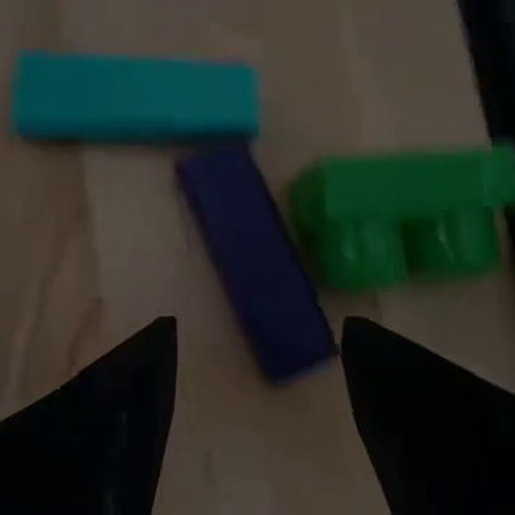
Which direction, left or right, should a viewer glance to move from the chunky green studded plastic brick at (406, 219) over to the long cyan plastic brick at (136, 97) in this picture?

left

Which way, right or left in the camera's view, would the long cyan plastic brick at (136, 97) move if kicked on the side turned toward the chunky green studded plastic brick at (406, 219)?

left

